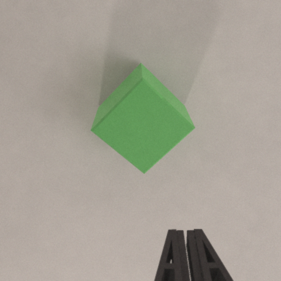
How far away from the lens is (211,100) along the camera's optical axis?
0.23 m

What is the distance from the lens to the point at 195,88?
9.09 inches

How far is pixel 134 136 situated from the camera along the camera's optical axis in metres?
0.20

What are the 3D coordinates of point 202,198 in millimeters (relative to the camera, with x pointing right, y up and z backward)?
(58, -54, -276)

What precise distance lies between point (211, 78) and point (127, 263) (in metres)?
0.20

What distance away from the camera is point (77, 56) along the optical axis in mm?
219

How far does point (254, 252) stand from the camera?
1.006ft

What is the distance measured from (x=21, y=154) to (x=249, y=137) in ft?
0.63

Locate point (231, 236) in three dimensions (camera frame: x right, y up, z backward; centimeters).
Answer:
(9.1, -9.7, -29.6)

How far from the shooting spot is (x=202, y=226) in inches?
11.42

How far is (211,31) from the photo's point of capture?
213 millimetres

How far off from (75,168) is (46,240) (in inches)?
3.44

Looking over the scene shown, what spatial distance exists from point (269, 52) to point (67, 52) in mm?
149

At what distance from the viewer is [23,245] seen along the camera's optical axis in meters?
0.29

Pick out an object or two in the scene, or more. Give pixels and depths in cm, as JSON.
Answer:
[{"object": "block", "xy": [142, 119], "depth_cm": 19.0}]
